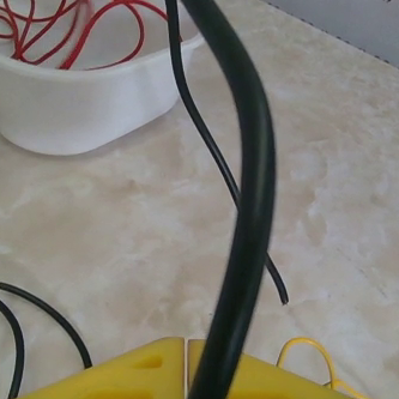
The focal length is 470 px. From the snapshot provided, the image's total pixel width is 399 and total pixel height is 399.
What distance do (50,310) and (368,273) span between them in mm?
173

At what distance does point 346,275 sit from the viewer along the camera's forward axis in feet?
0.870

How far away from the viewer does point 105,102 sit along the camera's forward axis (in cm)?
26.0

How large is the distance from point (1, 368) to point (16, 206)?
92mm

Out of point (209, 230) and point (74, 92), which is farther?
point (209, 230)

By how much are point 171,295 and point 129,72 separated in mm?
121

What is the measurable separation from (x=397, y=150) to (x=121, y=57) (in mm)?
234

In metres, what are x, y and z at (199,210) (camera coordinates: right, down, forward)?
(0.000, 0.006, 0.278)

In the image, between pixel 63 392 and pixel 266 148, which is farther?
pixel 63 392

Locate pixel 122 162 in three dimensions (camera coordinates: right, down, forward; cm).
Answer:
(-4.8, -2.3, 29.5)

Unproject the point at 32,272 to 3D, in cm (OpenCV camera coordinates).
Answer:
(-7.9, 3.4, 22.0)

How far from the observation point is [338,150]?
363mm

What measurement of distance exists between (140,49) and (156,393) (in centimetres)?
33.2

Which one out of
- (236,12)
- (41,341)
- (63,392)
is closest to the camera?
(63,392)

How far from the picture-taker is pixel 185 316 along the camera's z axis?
221 mm

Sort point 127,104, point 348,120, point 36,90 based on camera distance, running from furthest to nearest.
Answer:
point 348,120 > point 127,104 > point 36,90

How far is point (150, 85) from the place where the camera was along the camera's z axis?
11.20 inches

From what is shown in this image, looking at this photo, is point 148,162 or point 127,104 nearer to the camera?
point 127,104

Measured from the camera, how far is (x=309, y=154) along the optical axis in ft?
1.153

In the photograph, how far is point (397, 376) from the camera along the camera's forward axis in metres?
0.223

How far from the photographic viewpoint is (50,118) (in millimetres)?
252

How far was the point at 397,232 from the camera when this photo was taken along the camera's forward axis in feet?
0.997

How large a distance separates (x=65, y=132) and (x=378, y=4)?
495 mm
